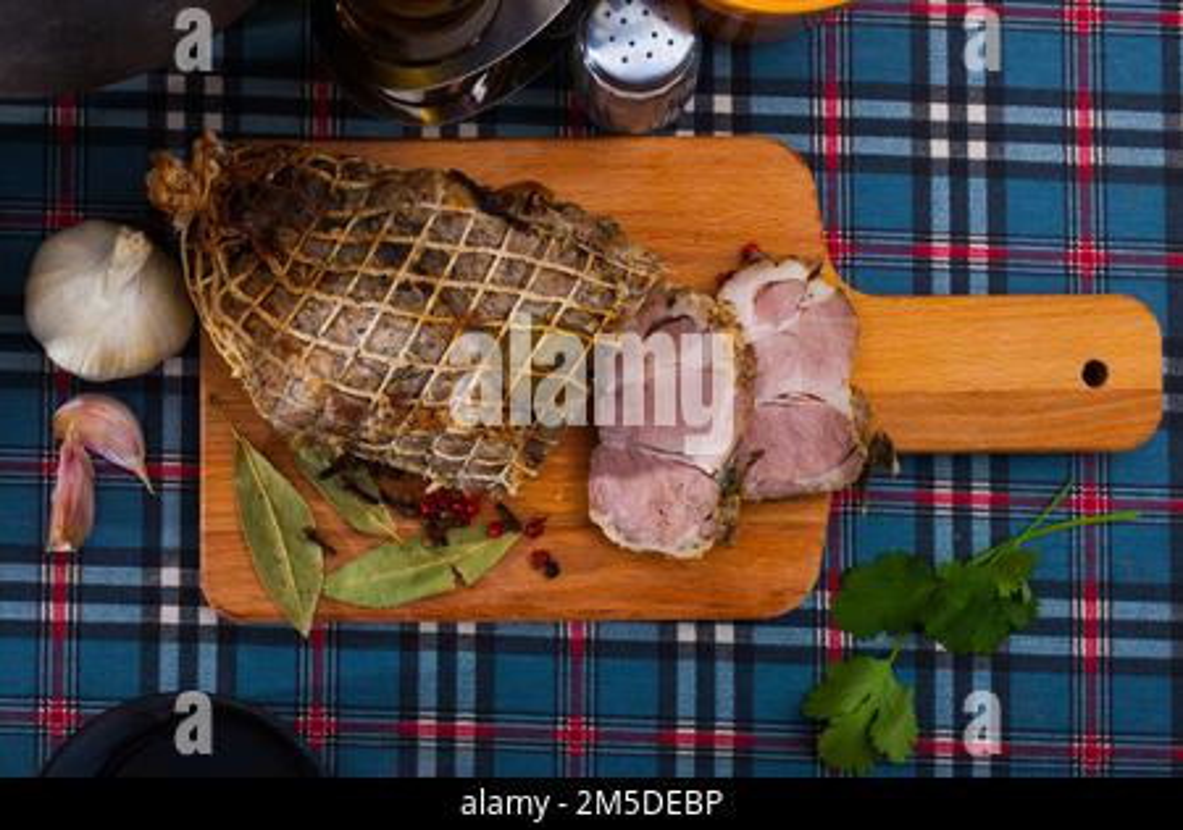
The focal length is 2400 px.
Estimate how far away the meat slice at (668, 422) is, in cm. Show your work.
Opposite edges: (677, 288), (665, 557)
Physical span ≈ 10.4 cm
Span in the image = √((677 − 665)² + (557 − 288)²) = 269 px
Depth = focal length × physical span / span in the image = 2400 × 10.4 / 269 = 92.8 cm
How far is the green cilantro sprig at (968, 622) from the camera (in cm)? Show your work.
Opposite edges: (1070, 483), (816, 755)
Physical span ≈ 14.7 cm
Span in the image = √((1070 − 816)² + (755 − 483)²) = 372 px
Depth = focal length × physical span / span in the image = 2400 × 14.7 / 372 = 94.8 cm
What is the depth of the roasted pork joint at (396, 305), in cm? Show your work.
Opposite edges: (146, 186), (665, 273)
Physical span ≈ 19.4 cm
Span in the image = √((665 − 146)² + (273 − 186)²) = 526 px
Depth = focal length × physical span / span in the image = 2400 × 19.4 / 526 = 88.5 cm
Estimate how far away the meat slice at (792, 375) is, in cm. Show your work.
Opposite edges: (783, 257), (811, 495)
Physical span ≈ 9.3 cm
Span in the image = √((811 − 783)² + (495 − 257)²) = 240 px
Depth = focal length × physical span / span in the image = 2400 × 9.3 / 240 = 93.0 cm
